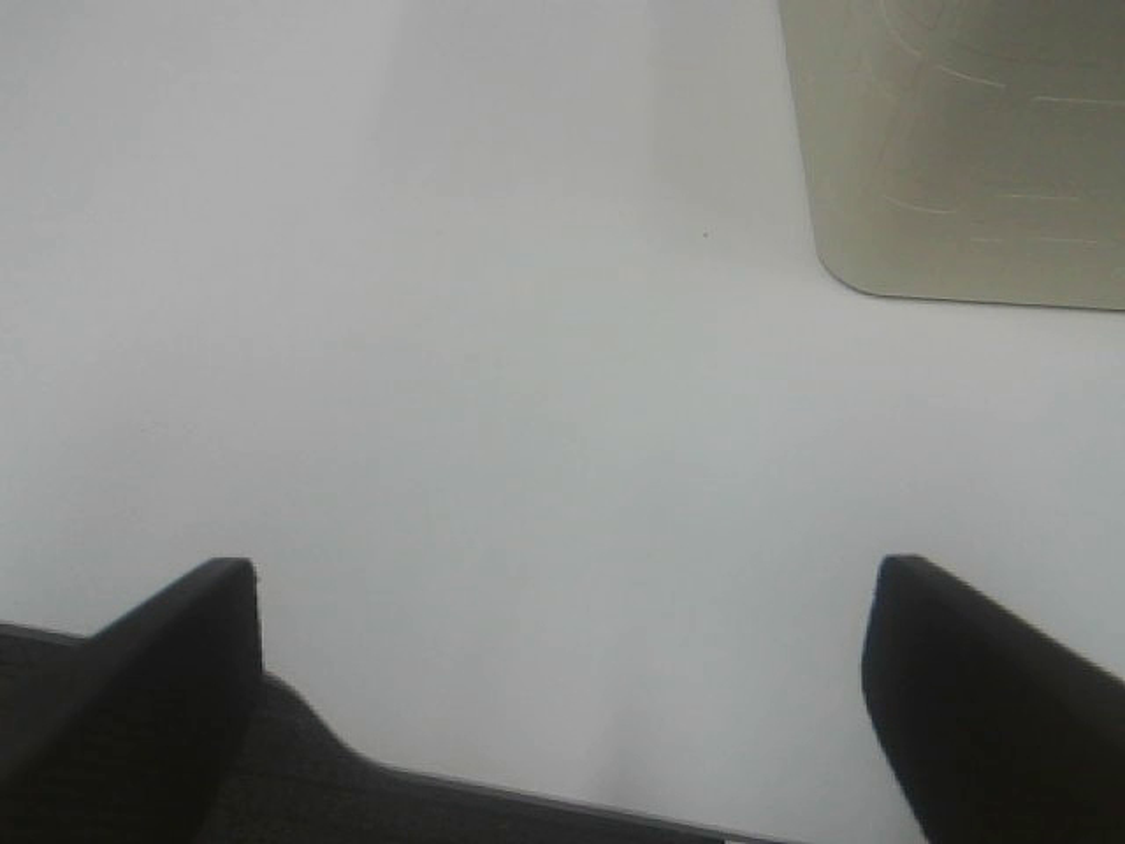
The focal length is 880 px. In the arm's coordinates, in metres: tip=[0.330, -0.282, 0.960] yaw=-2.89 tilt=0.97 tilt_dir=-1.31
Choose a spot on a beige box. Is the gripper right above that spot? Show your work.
Beige box: at (967, 159)
Spot straight below the gripper: below the image
Offset right in the image ≈ 0.161 m
Offset up in the image ≈ 0.230 m
Image right, in the arm's axes = (cos(yaw), sin(yaw)) = (cos(-2.89), sin(-2.89)) = (-0.969, -0.249)
Image up, in the arm's axes = (-sin(yaw), cos(yaw)) = (0.249, -0.969)
Move = offset right × image right + offset up × image up = 0.161 × (-0.969, -0.249) + 0.230 × (0.249, -0.969) = (-0.099, -0.263) m
Target = tip + move = (0.330, -0.282) + (-0.099, -0.263) = (0.231, -0.545) m
Distance to move = √((-0.099)² + (-0.263)²) = 0.281 m
Lined up (within 0.02 m)? 0.281 ≥ 0.02, so no
